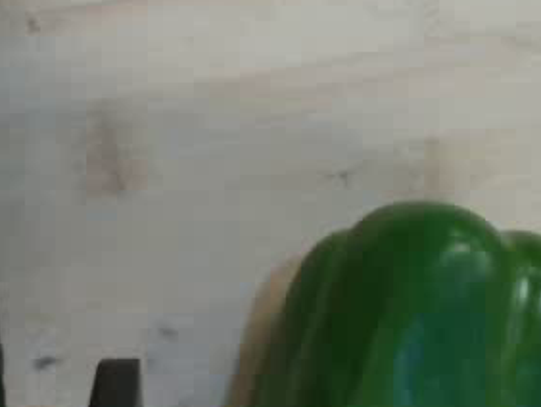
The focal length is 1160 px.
The depth of point 482,283 is 8.5 inches.
Measured from the camera, point 524,71 is 11.6 inches away.
From the viewpoint of this photo, point 77,112 is 10.7 inches away.
The camera sees point 131,294 at a depth of 10.4 inches.
Point 183,137 and point 258,102 sit about 0.8 inches from each other.
The depth of point 183,137 is 10.9 inches.
From where the picture was taken, point 258,102 is about 11.1 inches away.
